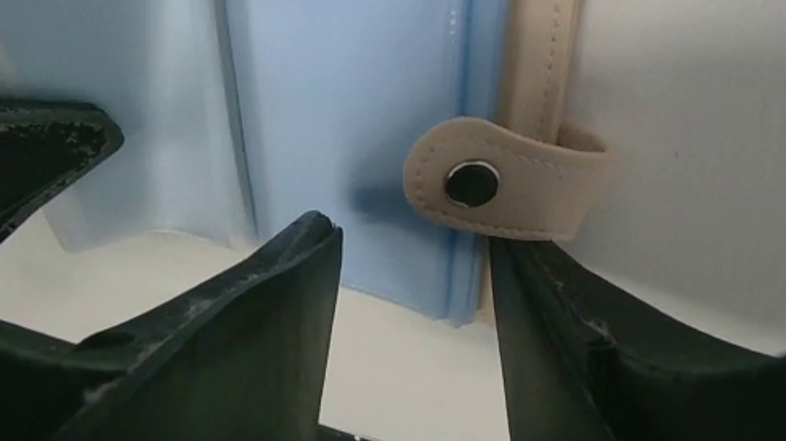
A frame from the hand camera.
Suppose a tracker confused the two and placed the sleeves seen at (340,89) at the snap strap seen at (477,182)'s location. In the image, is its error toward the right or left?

Right

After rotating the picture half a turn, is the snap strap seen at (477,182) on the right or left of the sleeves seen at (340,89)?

Left

